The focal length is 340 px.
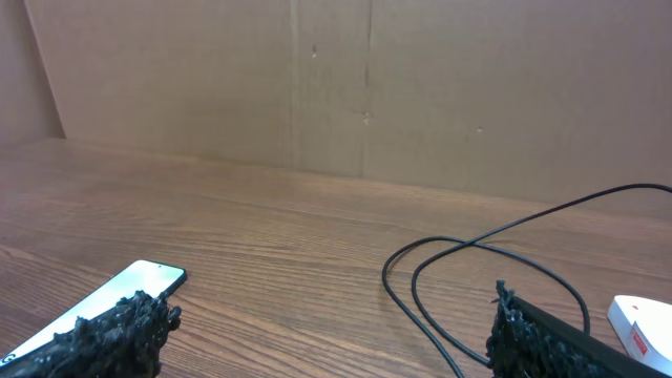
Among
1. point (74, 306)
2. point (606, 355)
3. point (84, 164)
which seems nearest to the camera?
point (606, 355)

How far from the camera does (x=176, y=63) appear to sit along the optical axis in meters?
0.707

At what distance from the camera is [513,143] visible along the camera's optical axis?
0.553 m

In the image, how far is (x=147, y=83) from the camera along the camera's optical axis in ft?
2.468

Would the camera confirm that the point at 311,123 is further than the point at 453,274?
Yes

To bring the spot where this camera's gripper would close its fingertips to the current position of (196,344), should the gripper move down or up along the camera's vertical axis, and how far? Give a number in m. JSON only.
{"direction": "down", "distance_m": 0.110}

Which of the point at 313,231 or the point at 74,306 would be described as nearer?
the point at 74,306

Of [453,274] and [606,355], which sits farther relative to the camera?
[453,274]

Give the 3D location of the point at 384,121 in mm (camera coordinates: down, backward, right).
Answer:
(-118, -610, 93)

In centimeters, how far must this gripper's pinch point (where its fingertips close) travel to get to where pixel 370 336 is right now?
25.1

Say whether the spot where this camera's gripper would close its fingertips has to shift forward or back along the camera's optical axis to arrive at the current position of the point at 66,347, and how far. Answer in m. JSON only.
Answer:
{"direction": "back", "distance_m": 0.033}

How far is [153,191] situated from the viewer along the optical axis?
608 mm

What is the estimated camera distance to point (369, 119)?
0.619m

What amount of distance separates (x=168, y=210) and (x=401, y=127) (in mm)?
415

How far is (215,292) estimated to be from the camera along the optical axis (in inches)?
14.70

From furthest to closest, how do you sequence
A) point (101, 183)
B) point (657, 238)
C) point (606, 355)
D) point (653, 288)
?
point (101, 183), point (657, 238), point (653, 288), point (606, 355)

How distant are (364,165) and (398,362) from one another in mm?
408

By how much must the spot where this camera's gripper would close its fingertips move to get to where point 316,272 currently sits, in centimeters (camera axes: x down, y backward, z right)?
(6.6, -31.1, -1.9)

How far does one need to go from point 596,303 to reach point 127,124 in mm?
941

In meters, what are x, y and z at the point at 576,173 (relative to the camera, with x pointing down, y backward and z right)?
(-0.022, -0.538, 0.389)

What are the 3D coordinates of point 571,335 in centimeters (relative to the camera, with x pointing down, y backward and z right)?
(3.0, -6.9, 4.9)

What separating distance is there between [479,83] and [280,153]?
0.390 meters

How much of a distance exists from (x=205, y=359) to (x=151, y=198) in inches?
14.63

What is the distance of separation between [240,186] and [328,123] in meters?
0.201

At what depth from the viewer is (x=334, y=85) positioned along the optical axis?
617mm

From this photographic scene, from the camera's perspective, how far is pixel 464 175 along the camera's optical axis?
1.963ft

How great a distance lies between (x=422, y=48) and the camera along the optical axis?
1.796ft
